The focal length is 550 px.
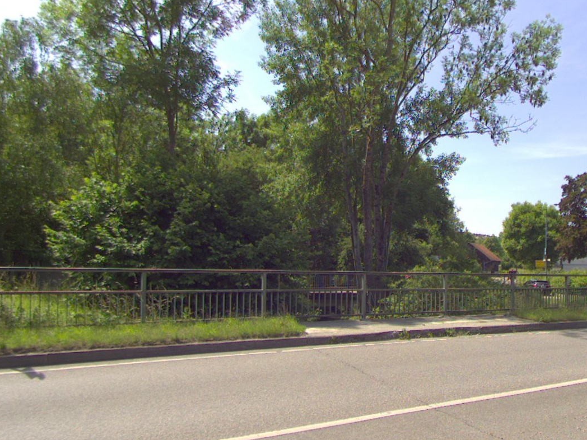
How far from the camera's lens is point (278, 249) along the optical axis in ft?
45.2

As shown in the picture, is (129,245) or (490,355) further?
(129,245)

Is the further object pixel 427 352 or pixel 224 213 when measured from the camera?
pixel 224 213

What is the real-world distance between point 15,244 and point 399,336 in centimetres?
1733

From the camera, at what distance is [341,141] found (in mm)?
23546

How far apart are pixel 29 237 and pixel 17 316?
14.0 metres

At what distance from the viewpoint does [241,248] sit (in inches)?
471

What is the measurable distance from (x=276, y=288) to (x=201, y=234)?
2026mm

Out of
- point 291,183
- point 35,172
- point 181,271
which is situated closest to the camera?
point 181,271

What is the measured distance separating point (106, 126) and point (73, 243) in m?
14.7

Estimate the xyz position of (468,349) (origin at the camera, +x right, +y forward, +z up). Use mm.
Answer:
(2853, 8674, -2015)

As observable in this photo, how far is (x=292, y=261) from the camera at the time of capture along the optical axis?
44.8 feet

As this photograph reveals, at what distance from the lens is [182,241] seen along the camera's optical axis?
1202cm

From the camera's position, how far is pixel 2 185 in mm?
19956

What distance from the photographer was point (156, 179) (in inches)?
546

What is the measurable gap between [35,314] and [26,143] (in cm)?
1214

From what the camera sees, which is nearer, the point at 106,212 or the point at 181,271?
the point at 181,271

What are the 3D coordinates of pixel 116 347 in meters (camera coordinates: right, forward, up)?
(-2.49, 7.87, -1.74)

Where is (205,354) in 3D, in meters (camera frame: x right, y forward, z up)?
(-1.27, 7.97, -1.88)

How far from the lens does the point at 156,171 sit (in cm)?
1404

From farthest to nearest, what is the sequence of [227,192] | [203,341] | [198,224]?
[227,192]
[198,224]
[203,341]

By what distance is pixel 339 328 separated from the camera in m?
9.90

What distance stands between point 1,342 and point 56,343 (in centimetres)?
63
